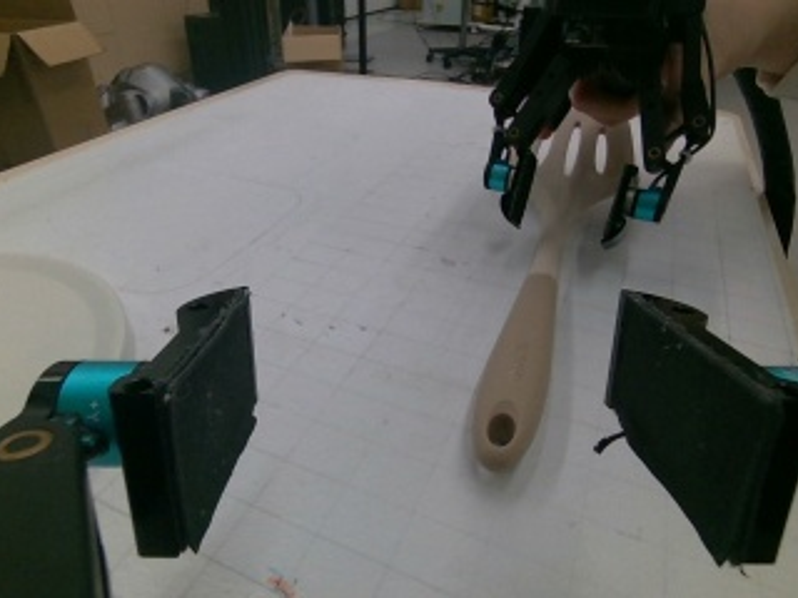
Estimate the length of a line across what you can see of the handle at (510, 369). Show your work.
Actual size ≈ 2.2 cm
Opposite edges: (487, 364), (548, 379)
Size in pixels = sqrt((548 - 487)^2 + (379 - 364)^2) = 63 px
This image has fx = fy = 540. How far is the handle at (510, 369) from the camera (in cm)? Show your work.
Depth = focal length * actual size / size in pixels = 540 * 2.2 / 63 = 18.9 cm
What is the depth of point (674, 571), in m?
0.15
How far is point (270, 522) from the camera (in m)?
0.17
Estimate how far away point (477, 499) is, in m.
0.17
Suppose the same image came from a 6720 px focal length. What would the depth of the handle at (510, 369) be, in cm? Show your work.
Depth = focal length * actual size / size in pixels = 6720 * 2.2 / 63 = 234.7 cm
